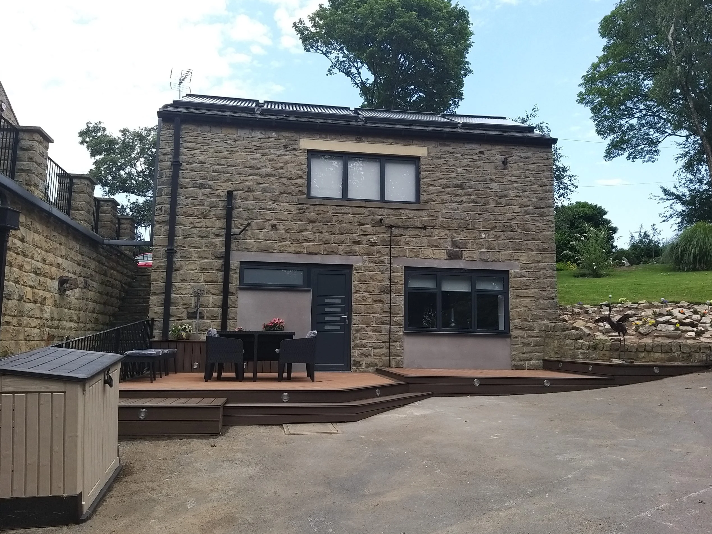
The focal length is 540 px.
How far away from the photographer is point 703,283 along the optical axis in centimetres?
1302

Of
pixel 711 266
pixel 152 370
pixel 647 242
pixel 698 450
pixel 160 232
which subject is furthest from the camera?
pixel 647 242

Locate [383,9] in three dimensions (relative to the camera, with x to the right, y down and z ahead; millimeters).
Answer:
(1246, -11814, 24755)

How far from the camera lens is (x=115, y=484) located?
4353mm

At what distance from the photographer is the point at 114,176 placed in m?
25.6

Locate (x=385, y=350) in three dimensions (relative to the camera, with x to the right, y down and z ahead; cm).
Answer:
(57, 159, 1033)

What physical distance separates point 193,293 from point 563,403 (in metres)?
6.54

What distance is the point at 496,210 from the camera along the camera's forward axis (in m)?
11.0

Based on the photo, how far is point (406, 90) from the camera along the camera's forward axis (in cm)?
2664

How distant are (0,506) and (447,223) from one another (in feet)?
29.0

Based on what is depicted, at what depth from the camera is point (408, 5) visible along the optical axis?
2545cm

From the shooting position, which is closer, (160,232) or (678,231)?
(160,232)

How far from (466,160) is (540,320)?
3599mm

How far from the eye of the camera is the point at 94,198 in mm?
11116

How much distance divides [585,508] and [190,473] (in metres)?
3.17

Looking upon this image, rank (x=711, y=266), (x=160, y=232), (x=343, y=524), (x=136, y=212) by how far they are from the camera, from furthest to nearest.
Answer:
(x=136, y=212), (x=711, y=266), (x=160, y=232), (x=343, y=524)

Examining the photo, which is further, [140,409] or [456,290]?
[456,290]

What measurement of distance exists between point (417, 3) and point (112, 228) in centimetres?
1973

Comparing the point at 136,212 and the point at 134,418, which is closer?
the point at 134,418

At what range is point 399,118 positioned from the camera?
460 inches

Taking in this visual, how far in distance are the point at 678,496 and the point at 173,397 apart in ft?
17.0

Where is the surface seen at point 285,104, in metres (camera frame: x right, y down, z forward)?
(-1.73, -3.98, 13.15)

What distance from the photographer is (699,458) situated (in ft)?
16.1
